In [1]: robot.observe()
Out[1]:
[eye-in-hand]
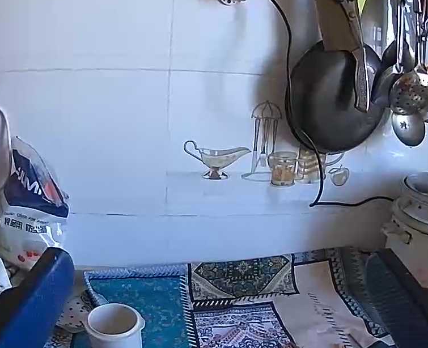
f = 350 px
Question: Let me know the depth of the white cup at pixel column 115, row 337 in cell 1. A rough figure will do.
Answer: 46 cm

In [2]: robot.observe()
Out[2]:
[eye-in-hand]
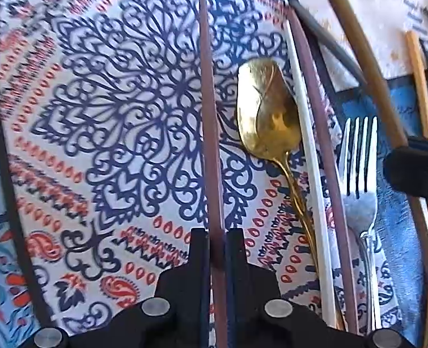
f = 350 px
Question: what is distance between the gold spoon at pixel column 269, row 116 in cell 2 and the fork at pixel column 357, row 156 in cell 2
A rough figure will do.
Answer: 6 cm

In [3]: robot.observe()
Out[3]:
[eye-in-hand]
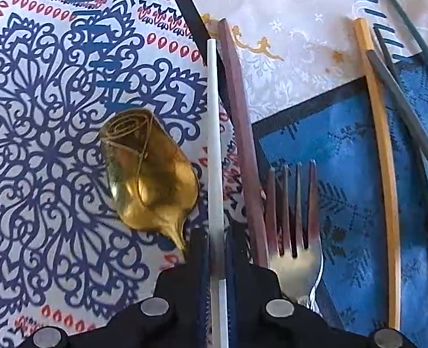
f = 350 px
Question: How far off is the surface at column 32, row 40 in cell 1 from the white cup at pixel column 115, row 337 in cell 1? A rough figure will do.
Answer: 55 cm

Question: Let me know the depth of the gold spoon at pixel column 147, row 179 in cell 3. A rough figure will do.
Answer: 12 cm

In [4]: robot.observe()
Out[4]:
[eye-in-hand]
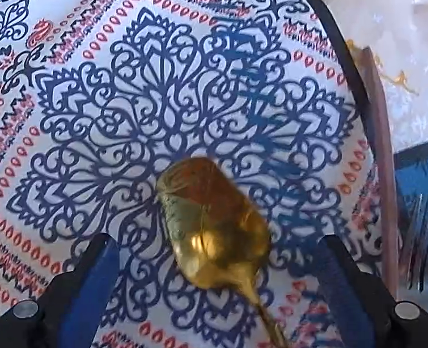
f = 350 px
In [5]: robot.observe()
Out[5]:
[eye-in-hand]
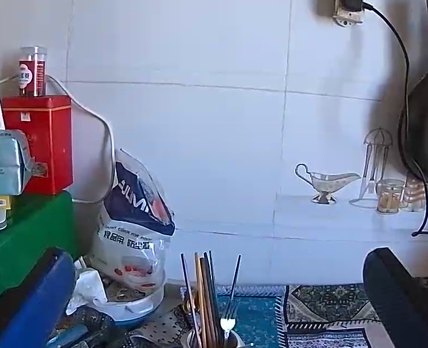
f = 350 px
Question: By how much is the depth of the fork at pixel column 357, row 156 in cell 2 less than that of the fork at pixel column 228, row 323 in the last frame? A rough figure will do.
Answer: 37 cm

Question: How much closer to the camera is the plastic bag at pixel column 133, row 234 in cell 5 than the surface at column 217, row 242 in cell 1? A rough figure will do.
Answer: 14 cm

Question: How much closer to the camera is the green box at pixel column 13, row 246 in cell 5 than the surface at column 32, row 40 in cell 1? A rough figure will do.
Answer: 10 cm

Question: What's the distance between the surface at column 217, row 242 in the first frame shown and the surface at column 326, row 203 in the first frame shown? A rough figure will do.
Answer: 26 cm

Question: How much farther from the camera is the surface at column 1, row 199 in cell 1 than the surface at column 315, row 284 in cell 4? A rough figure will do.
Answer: 52 cm

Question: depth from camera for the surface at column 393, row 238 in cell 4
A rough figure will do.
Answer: 12 cm

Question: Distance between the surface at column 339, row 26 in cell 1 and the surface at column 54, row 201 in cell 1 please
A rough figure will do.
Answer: 60 cm

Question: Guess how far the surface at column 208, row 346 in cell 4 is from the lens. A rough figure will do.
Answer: 11 cm

